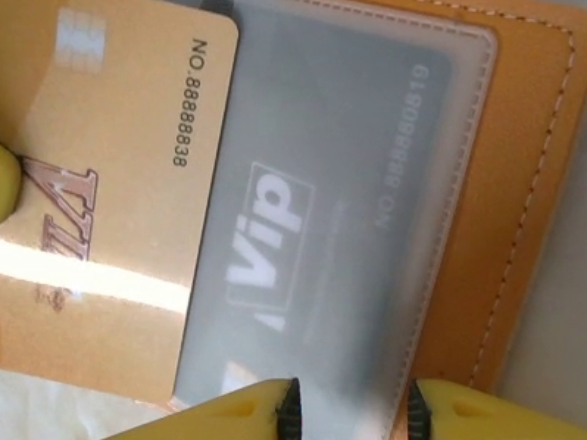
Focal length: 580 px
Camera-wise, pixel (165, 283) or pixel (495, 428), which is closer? Pixel (495, 428)
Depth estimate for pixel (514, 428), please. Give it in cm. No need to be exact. Roughly 7 cm
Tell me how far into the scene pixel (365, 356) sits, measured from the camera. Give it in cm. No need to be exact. Roughly 10 cm
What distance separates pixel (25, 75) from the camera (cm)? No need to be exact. Roughly 11 cm
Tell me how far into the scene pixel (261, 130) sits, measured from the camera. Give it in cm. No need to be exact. Roughly 11 cm
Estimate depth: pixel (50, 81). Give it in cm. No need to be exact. Roughly 11 cm
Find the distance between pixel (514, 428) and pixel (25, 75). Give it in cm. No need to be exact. Roughly 10 cm
